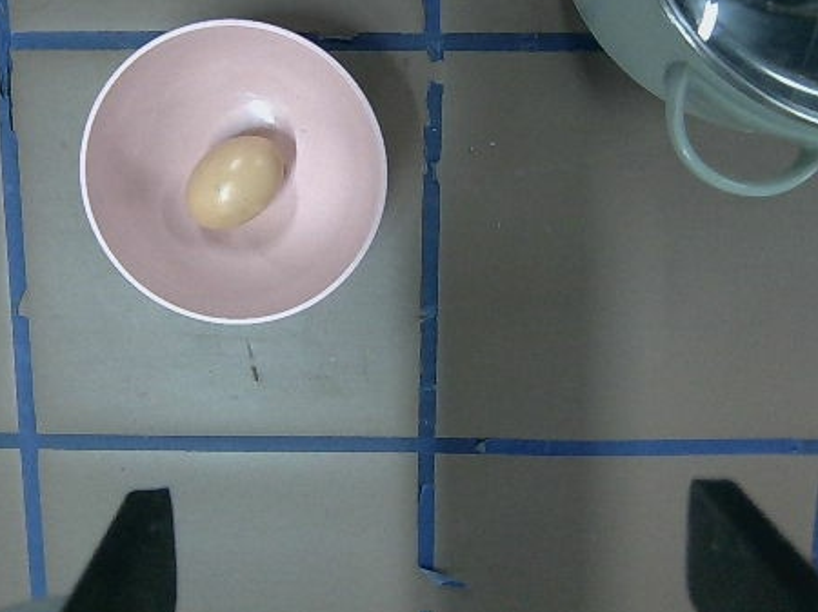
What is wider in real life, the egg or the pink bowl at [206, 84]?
the pink bowl
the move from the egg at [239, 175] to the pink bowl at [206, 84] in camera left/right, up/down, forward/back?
1.7 cm to the left; 4.6 cm up; 0.5 cm forward
